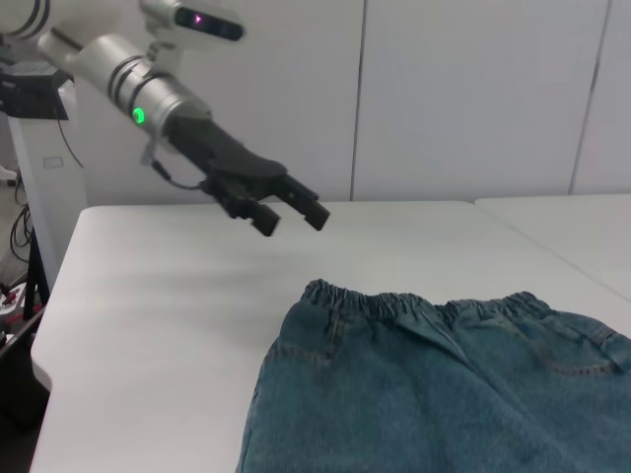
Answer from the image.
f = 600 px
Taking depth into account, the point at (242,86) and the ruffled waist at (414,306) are 43.9 centimetres apart.
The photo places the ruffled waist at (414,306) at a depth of 54.5 centimetres.
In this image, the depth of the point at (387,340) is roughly 51.4 centimetres.
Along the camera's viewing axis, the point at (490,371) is 47.5 centimetres out.
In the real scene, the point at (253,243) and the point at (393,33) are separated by 35.8 centimetres, point to point.
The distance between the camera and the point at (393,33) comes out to 83.5 centimetres.
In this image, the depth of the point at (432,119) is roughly 89.9 centimetres.
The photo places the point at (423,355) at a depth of 49.3 centimetres.
